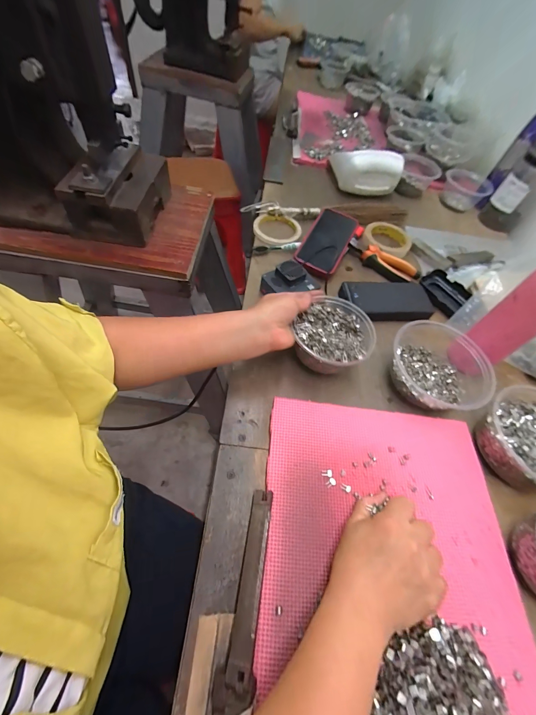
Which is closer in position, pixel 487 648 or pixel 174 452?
pixel 487 648

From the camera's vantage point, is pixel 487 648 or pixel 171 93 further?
pixel 171 93

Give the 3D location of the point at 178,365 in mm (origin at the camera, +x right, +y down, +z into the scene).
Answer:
(-107, 9, 348)

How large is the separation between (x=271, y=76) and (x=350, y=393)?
1.572 m

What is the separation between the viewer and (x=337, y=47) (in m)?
1.291

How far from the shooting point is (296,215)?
62.0cm

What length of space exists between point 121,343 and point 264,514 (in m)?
0.243

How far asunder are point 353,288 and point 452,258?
26.6 cm

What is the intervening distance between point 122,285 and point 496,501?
0.712 meters

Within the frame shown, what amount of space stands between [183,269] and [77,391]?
1.169 feet

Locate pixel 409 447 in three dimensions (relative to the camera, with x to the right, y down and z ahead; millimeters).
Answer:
(179, 114, 369)

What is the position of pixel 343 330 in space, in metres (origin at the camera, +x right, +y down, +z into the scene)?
(0.109, -0.039, 0.418)

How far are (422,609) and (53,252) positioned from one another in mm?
726

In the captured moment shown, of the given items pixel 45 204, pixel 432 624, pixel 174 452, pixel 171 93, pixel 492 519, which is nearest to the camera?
pixel 432 624

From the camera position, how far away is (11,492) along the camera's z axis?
18.9 centimetres

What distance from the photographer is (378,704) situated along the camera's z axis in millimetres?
236

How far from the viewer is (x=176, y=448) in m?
1.043

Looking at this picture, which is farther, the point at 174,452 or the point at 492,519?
the point at 174,452

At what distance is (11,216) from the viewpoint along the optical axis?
548mm

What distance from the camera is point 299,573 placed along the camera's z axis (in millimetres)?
288

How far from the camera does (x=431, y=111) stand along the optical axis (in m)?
0.886

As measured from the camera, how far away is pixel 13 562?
0.182 metres

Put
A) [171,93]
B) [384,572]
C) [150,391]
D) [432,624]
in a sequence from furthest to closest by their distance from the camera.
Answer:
[171,93] > [150,391] > [432,624] > [384,572]
